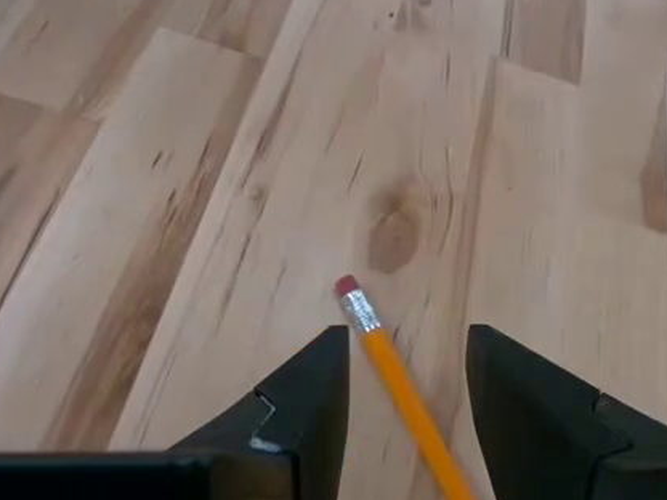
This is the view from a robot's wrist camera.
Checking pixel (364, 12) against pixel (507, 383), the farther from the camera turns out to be pixel (364, 12).
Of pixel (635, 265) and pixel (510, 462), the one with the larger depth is pixel (635, 265).
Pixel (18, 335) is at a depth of 6.3 in.
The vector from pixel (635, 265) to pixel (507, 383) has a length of 5.9 in.
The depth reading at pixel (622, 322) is 7.3 in.
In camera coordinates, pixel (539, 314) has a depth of 7.2 in.
